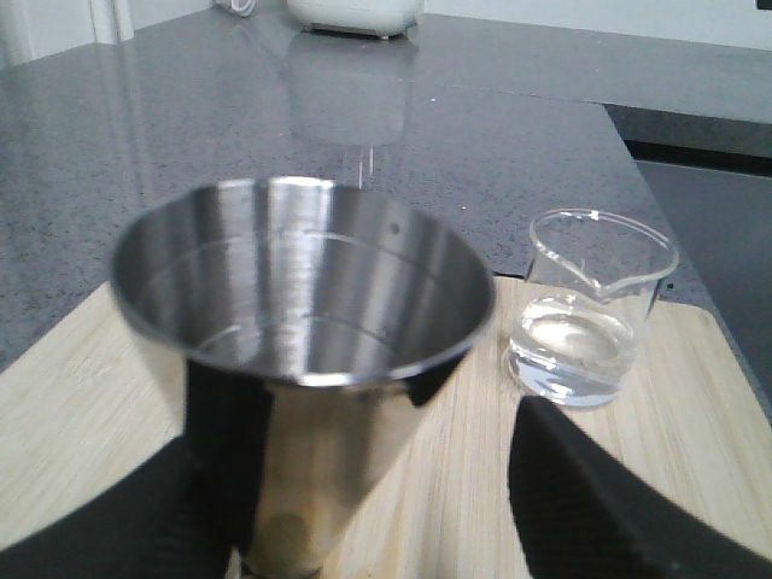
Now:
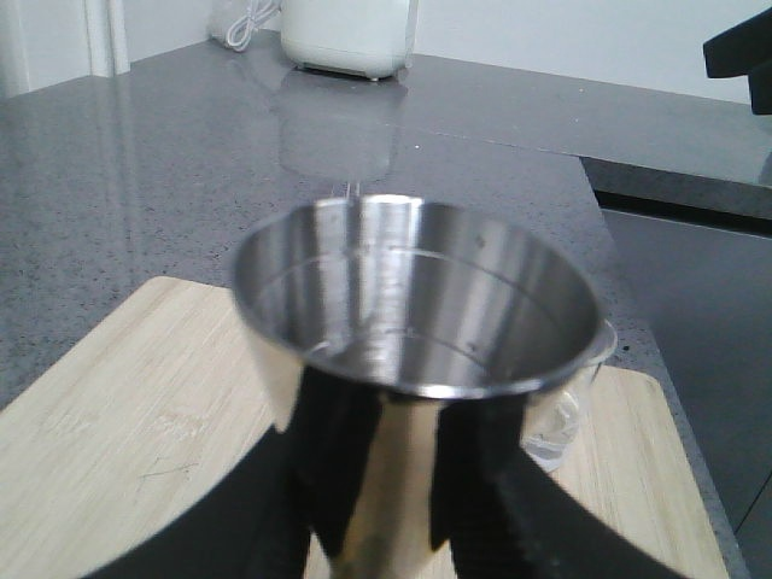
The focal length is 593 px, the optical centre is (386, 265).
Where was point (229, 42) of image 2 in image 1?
[234, 8]
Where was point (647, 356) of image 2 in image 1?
[693, 293]
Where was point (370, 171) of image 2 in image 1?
[386, 124]
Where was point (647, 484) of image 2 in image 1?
[710, 414]
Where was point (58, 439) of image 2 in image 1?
[79, 384]
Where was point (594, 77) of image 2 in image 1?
[611, 29]
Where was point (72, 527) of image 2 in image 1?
[98, 470]
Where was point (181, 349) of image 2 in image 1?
hidden
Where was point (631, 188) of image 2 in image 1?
[658, 136]
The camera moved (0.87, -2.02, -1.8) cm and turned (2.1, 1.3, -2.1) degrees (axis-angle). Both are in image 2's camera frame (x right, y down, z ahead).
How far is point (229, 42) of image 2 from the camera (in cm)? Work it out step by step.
Match in image 1: (234, 8)
Lens distortion: small
With the camera's turn undone = (234, 8) rotated by (-2.1, -1.3, 2.1) degrees = (231, 26)
Parallax in y = 26 − 42 = -16 px
Pixels from centre = 26 − 265 = -239 px
Depth = (focal length × move down − pixels from centre × move ahead) ÷ parallax = (593 × (-2.02) − (-239) × (-1.8)) ÷ (-16) = (-1197.86 − 430.2) ÷ (-16) = -1628.06 ÷ (-16) = 101.8 cm
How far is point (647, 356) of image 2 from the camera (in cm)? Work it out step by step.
Match in image 1: (693, 293)
Lens distortion: small
With the camera's turn undone = (693, 293) rotated by (-2.1, -1.3, 2.1) degrees = (675, 325)
Parallax in y = 325 − 356 = -31 px
Pixels from centre = 325 − 265 = 60 px
Depth = (focal length × move down − pixels from centre × move ahead) ÷ parallax = (593 × (-2.02) − 60 × (-1.8)) ÷ (-31) = (-1197.86 − (-108)) ÷ (-31) = -1089.86 ÷ (-31) = 35.2 cm
